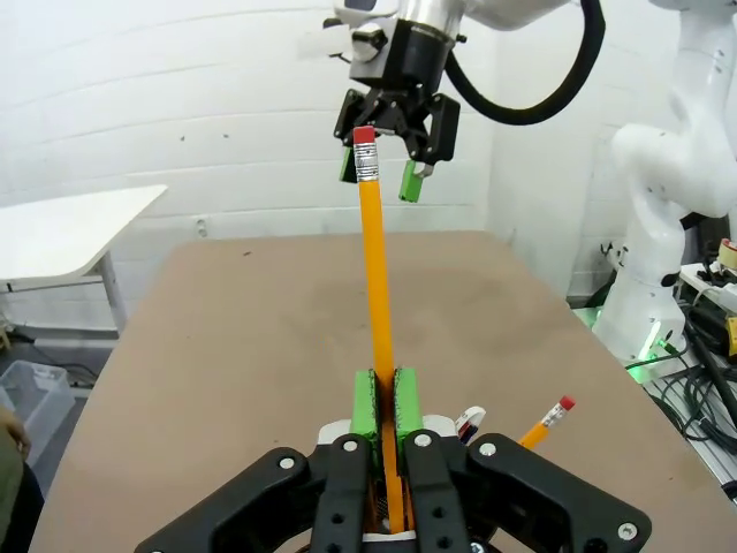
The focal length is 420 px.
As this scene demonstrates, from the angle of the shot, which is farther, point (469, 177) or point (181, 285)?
point (469, 177)

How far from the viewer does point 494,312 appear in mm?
521

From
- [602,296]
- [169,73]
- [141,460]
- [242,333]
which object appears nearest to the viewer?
[141,460]

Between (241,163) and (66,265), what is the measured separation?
96.4 cm

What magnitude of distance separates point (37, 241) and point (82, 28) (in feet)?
3.513

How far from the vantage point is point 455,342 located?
465mm

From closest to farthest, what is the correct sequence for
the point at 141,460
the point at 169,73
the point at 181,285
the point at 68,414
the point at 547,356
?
the point at 141,460 < the point at 547,356 < the point at 181,285 < the point at 169,73 < the point at 68,414

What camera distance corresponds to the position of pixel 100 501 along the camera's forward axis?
253 millimetres

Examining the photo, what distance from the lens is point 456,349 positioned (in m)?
0.453

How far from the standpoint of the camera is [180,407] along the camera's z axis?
361 mm

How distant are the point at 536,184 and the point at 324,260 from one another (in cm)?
130.4

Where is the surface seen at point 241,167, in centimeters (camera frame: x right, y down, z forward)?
(-48.2, -43.7, 149.6)

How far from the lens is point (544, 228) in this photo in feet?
5.650

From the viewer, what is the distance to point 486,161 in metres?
1.565

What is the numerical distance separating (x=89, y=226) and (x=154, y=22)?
3.109ft

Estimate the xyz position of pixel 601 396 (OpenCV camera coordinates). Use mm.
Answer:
(243, 119, 377)

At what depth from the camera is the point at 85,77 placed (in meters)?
1.237

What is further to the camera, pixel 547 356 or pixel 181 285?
pixel 181 285

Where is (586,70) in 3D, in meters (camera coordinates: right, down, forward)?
(0.208, -0.202, 0.323)

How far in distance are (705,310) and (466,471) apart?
94.7cm

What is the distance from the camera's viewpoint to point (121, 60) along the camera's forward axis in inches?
48.74

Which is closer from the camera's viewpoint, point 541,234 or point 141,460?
point 141,460

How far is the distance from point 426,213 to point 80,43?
1603mm
